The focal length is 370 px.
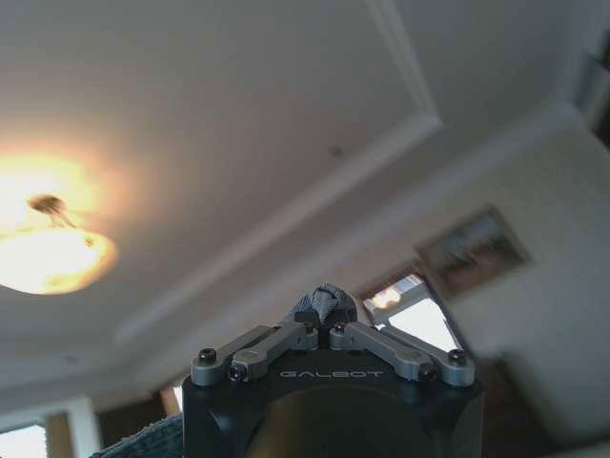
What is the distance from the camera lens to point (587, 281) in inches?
116.37

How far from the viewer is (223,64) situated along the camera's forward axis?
5.632ft

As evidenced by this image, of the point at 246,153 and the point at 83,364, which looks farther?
the point at 83,364

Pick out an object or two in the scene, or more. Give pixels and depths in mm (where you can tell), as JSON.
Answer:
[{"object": "lit ceiling lamp", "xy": [48, 252], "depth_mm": 1728}, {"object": "clothes", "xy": [324, 303]}]

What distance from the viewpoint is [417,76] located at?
7.282 ft

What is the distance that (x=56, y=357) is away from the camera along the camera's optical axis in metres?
3.629

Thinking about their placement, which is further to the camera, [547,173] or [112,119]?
[547,173]

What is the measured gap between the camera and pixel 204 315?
14.165ft

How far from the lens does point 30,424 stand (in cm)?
417.3

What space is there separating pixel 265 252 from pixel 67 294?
1624mm

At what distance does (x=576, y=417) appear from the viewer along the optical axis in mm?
2854

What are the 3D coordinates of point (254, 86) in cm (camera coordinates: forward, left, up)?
(190.4, 23.2, 74.3)

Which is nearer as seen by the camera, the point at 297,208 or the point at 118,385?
the point at 297,208

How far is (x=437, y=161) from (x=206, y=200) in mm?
2066

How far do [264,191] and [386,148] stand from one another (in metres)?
1.002

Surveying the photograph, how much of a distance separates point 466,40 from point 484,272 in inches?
79.80

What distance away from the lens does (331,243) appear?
154.74 inches

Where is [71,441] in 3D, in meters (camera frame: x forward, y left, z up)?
(4.222, 2.609, -2.398)
